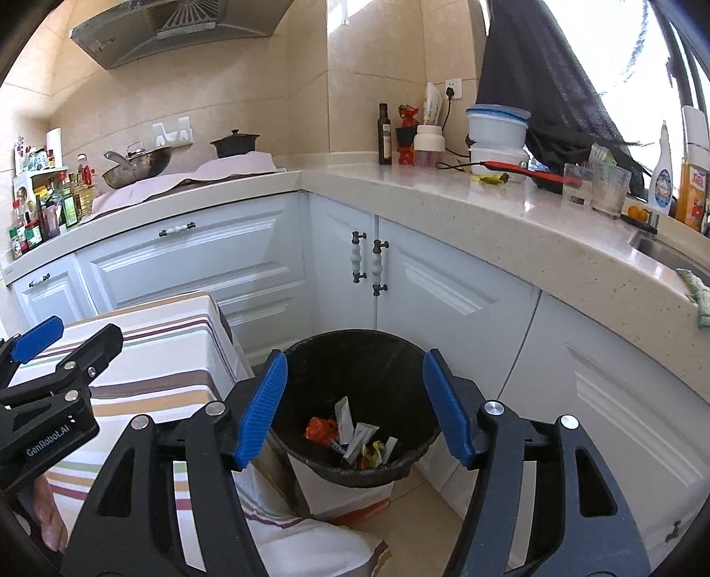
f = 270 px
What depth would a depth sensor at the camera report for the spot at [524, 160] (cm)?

55.5

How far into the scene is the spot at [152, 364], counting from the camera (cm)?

30.3

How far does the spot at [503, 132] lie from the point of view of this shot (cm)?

54.7

